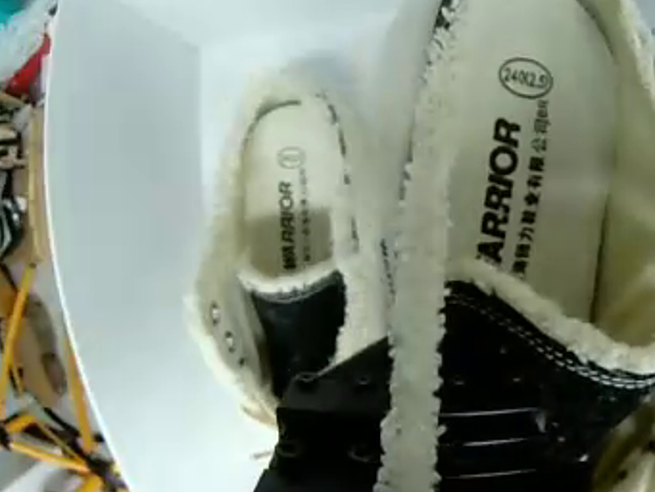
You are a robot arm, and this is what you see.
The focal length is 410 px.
Of the held shoe at [552, 206] and the white box at [131, 206], the more remote from the camera is the white box.
The spot at [194, 394] has a depth from the camera of 23.2 cm.
From the viewpoint of this photo, the spot at [244, 66] is 25.5 cm away.
The estimated depth of the spot at [162, 43] from the camera is 21.8 cm.
From the viewpoint of this photo, the spot at [337, 271] is 17.4 cm away.
Given the spot at [609, 120] and the spot at [239, 54], the farther one from the lens is the spot at [239, 54].
The real-world distance between the white box at [131, 206] and the held shoe at [552, 206] is approximately 19.7 cm.
The distance from the camera to the spot at [594, 29] comes out to 10.8 cm.
